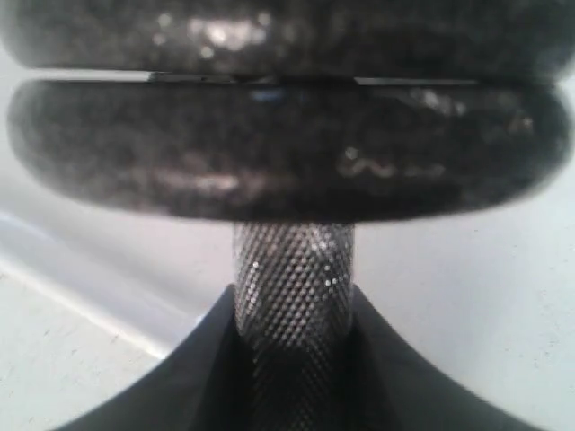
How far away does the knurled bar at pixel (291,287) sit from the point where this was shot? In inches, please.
around 3.2 inches
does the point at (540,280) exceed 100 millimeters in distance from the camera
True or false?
true
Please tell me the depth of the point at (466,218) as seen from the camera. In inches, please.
around 8.0 inches
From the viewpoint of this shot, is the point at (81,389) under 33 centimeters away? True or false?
true
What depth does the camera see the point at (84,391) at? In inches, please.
around 7.2 inches
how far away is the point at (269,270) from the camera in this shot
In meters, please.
around 0.081 meters
